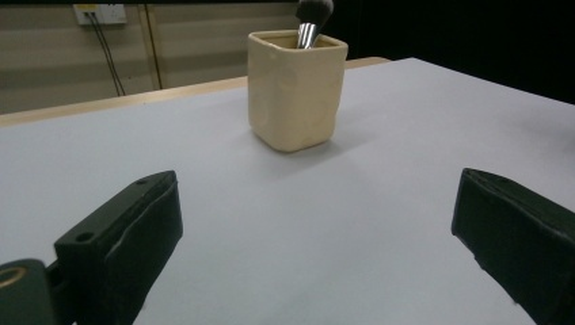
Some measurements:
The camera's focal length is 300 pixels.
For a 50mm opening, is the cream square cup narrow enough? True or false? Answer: false
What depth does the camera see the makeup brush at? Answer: approximately 303mm
